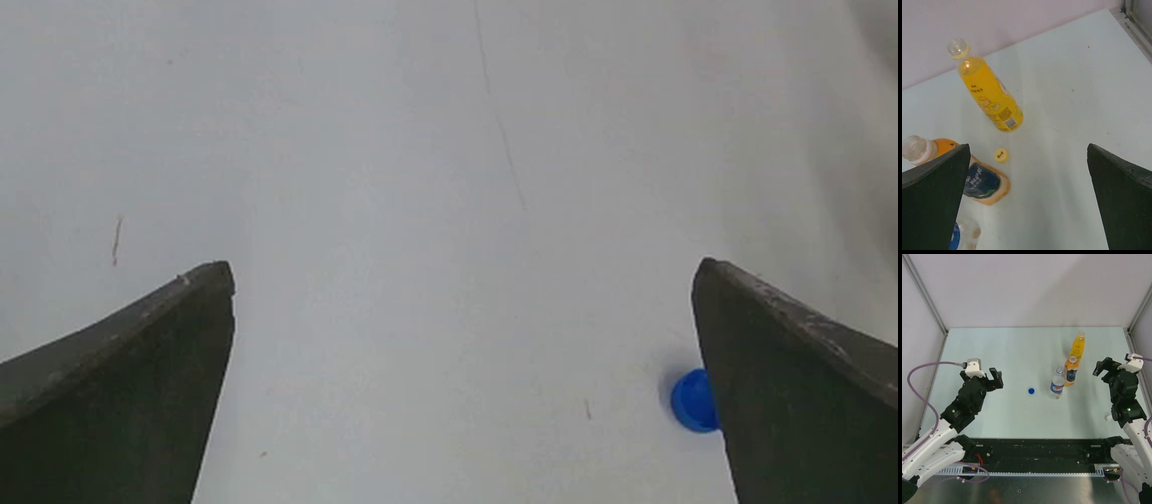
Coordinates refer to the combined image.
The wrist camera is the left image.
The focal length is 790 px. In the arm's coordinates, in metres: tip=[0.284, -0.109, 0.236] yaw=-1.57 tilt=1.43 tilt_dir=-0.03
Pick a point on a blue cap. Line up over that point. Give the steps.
Blue cap: pixel (691, 400)
Going straight down, the gripper lands at: (361, 501)
Error right in the picture: about 0.158 m
Error up in the picture: about 0.049 m
Picture right, in the arm's axes = (cos(yaw), sin(yaw)) = (cos(-1.57), sin(-1.57)) = (0.001, -1.000)
Picture up, in the arm's axes = (-sin(yaw), cos(yaw)) = (1.000, 0.001)
Move = error right * picture right + error up * picture up = 0.158 * (0.001, -1.000) + 0.049 * (1.000, 0.001) = (0.049, -0.158) m
New position = tip + move = (0.284, -0.109) + (0.049, -0.158) = (0.333, -0.267) m
Distance to move = sqrt(0.049^2 + (-0.158)^2) = 0.165 m
Already lined up (within 0.02 m)? 0.165 >= 0.02, so no
